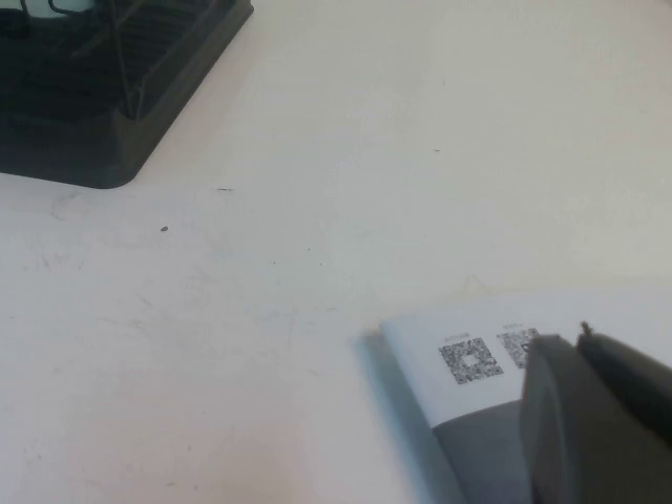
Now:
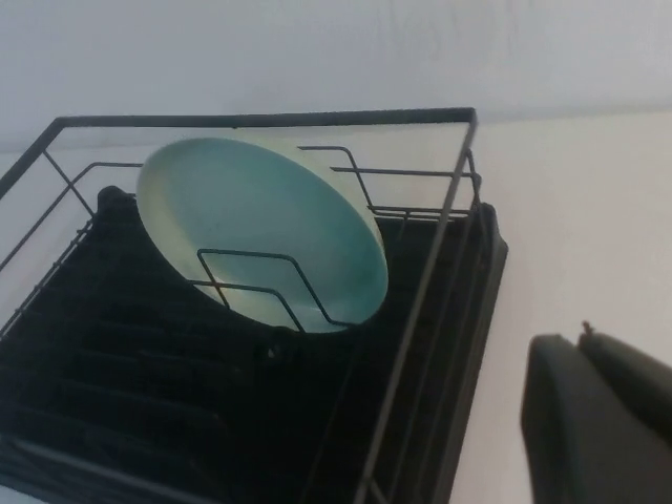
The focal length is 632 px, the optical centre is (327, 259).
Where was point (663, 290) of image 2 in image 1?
[372, 44]
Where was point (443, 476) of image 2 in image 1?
[168, 98]
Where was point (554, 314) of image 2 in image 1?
[285, 47]
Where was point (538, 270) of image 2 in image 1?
[275, 26]
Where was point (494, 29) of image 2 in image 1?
out of view
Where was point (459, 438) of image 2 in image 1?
[187, 92]
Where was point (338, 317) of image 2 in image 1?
out of view
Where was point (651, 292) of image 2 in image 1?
[363, 44]
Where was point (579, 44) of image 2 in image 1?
out of view
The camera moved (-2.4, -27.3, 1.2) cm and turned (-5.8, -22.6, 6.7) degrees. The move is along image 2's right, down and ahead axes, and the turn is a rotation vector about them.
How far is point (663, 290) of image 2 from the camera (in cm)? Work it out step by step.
Match in image 1: (372, 44)
Lens distortion: small
Without the rotation = (372, 44) rotated by (5.8, 22.6, -6.7) degrees = (617, -80)
Shift in y = -80 - 290 = -370 px
Pixels from centre = -80 - 259 = -339 px
Depth = (focal length * move down - pixels from centre * move ahead) / shift = (632 * (-27.3) - (-339) * 1.2) / (-370) = (-17253.6 - (-406.8)) / (-370) = -16846.8 / (-370) = 45.5 cm
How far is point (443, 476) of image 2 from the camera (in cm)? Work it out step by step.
Match in image 1: (168, 98)
Lens distortion: small
Without the rotation = (168, 98) rotated by (5.8, 22.6, -6.7) degrees = (398, 38)
Shift in y = 38 - 476 = -438 px
Pixels from centre = 38 - 259 = -221 px
Depth = (focal length * move down - pixels from centre * move ahead) / shift = (632 * (-27.3) - (-221) * 1.2) / (-438) = (-17253.6 - (-265.2)) / (-438) = -16988.4 / (-438) = 38.8 cm
